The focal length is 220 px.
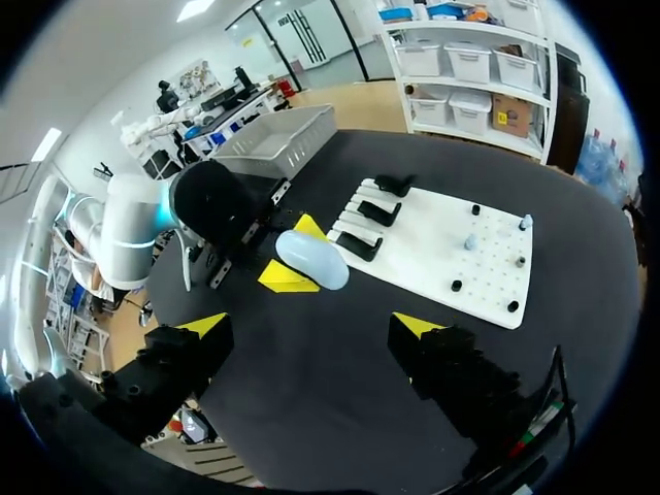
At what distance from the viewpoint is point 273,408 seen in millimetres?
213

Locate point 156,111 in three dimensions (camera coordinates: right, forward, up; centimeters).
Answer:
(-253.3, 227.3, 203.0)

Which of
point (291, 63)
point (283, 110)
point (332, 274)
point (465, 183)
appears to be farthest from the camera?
point (291, 63)

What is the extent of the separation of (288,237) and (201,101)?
15.181 feet

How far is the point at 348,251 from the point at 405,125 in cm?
198.1

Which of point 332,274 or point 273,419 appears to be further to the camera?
point 273,419

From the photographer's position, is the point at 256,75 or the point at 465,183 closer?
the point at 465,183

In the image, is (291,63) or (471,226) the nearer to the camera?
(471,226)

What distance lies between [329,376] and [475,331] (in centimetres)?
17.6

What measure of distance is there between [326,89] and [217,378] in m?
4.187

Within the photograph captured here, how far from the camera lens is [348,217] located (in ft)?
1.099

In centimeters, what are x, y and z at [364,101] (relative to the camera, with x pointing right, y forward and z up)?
(61.0, 235.4, 179.2)

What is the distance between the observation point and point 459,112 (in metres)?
1.073

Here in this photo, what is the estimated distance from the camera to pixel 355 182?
1.275 feet

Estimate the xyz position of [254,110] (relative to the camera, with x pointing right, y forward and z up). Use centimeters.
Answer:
(-113.5, 332.2, 234.2)

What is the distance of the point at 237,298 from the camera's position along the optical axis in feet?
1.103

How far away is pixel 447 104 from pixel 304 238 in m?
1.693

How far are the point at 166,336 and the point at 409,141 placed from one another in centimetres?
48.9

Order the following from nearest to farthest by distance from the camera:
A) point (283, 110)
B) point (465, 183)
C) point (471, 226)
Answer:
point (471, 226) < point (465, 183) < point (283, 110)

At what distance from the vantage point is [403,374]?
188 mm

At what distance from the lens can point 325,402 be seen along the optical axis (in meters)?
0.201

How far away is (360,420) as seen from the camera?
0.572 ft

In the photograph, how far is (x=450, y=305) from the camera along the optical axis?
0.681 ft
